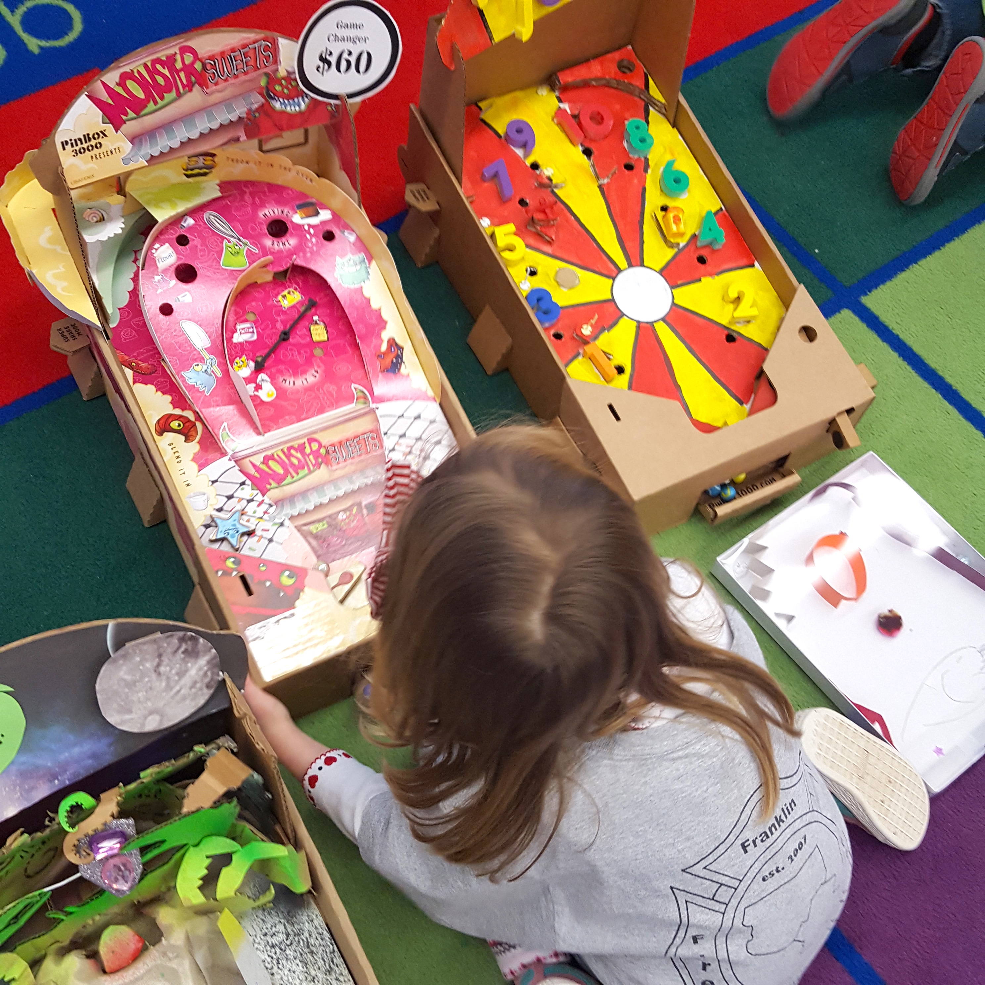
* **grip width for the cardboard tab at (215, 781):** 0.03 metres.
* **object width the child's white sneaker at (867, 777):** 0.08 metres.
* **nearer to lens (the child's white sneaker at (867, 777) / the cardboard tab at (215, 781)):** The cardboard tab.
